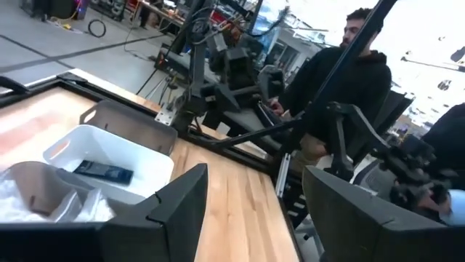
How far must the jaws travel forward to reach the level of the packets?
6.6 in.
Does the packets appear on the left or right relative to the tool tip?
Left.
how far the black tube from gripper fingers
17.4 in.
